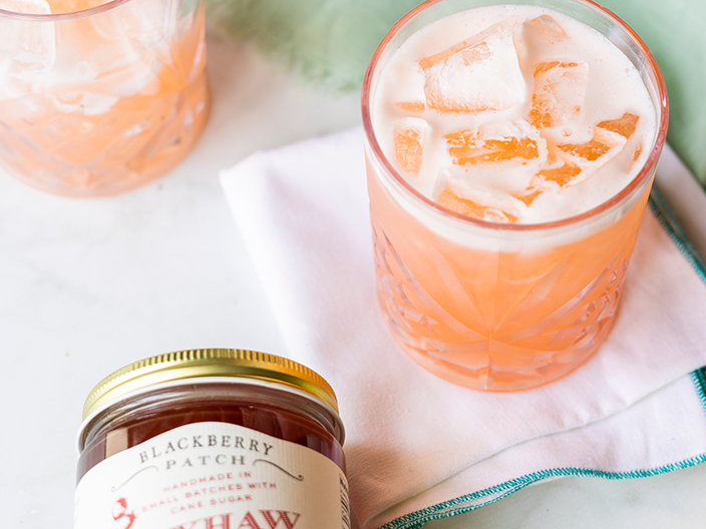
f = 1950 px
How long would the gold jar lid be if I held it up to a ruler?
61 millimetres
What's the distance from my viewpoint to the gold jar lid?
512 millimetres
